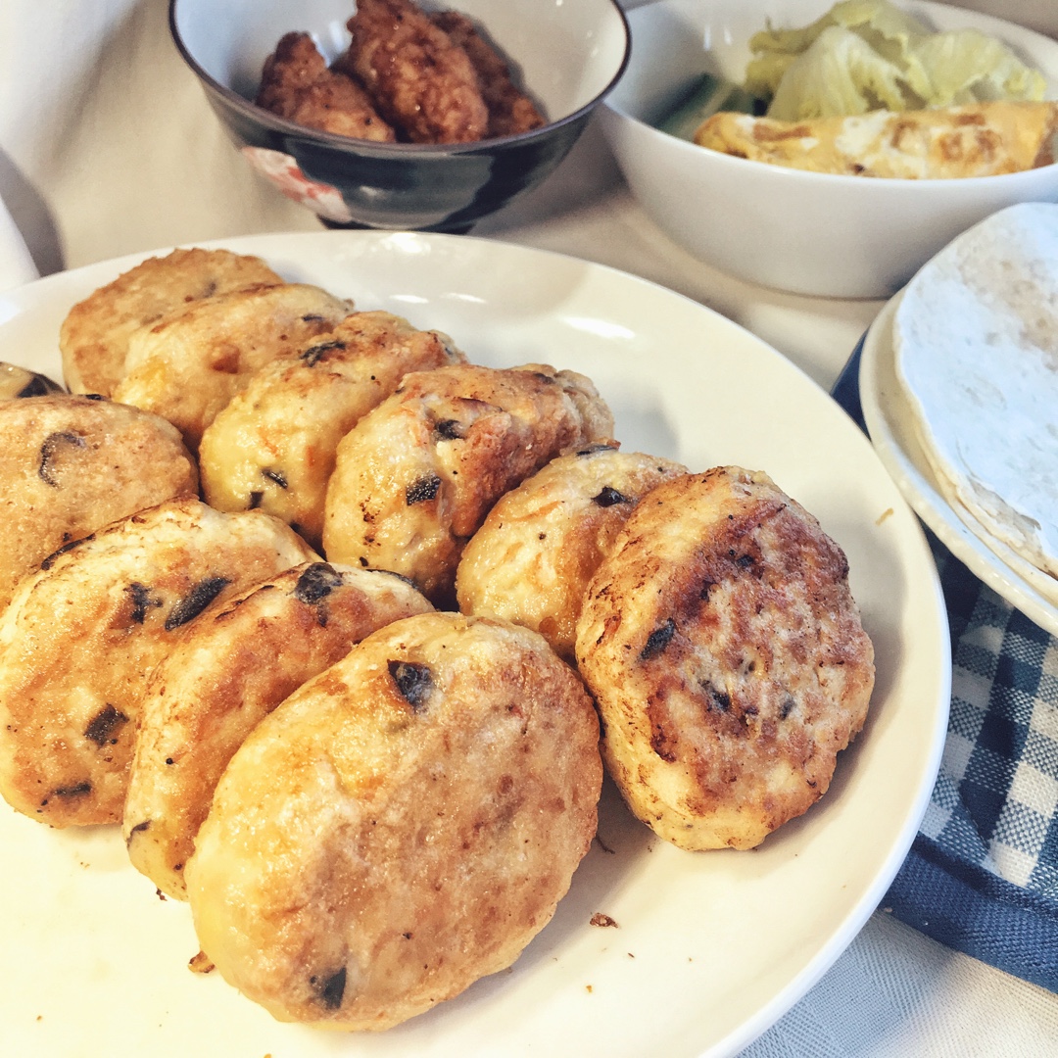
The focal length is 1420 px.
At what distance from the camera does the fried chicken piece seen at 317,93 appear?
41.4 centimetres
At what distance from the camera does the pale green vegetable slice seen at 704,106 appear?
49.4 centimetres
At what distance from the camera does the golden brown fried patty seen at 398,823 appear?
29.7 centimetres
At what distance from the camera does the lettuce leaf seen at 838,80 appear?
46.4 centimetres
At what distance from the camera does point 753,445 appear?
39.8 centimetres
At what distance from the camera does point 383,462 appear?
33.7 centimetres
